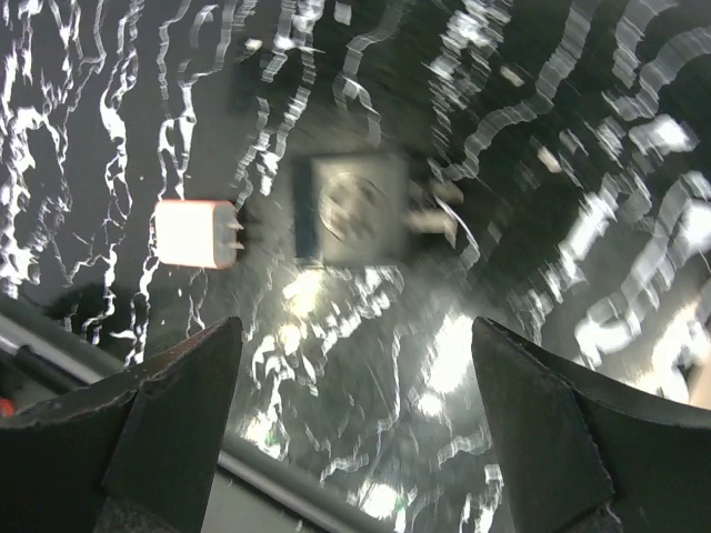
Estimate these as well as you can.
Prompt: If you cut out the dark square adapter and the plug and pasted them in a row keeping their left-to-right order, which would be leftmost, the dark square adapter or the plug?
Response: the plug

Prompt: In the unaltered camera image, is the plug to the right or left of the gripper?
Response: left

